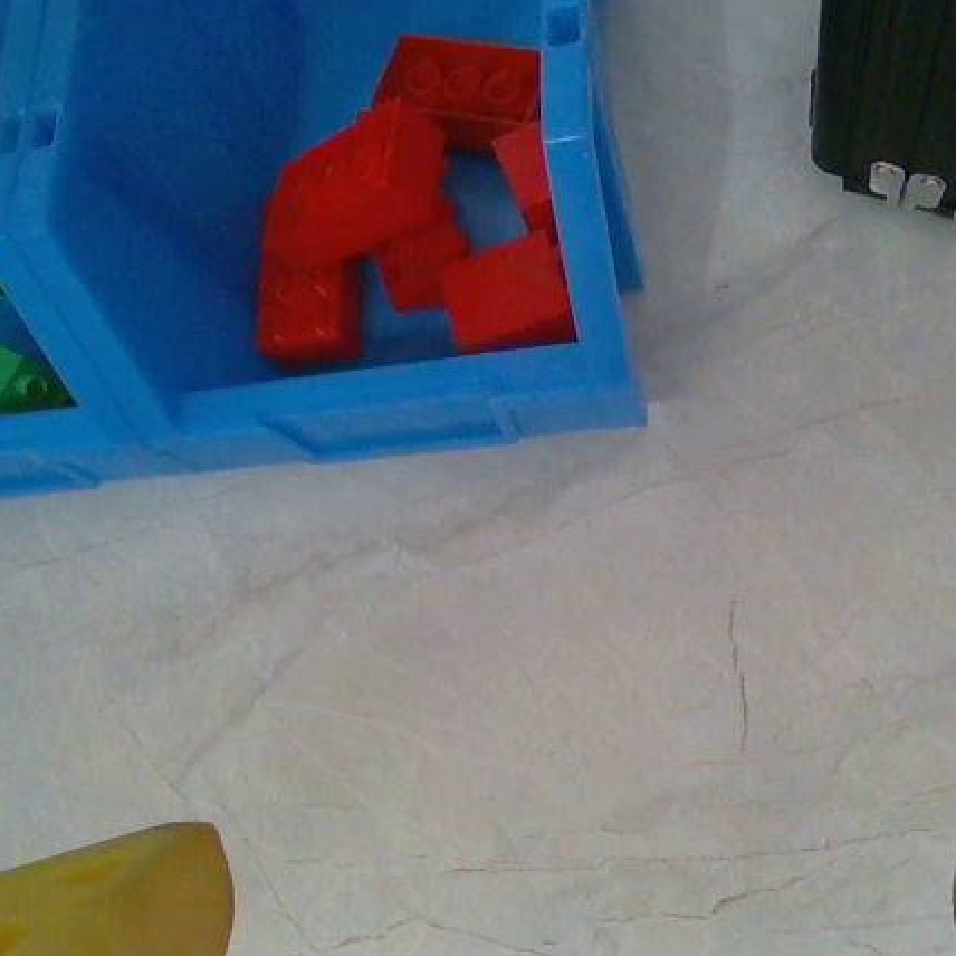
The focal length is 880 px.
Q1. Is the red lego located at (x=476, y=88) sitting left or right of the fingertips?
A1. left

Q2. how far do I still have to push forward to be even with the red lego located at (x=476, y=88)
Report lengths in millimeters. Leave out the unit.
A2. 285

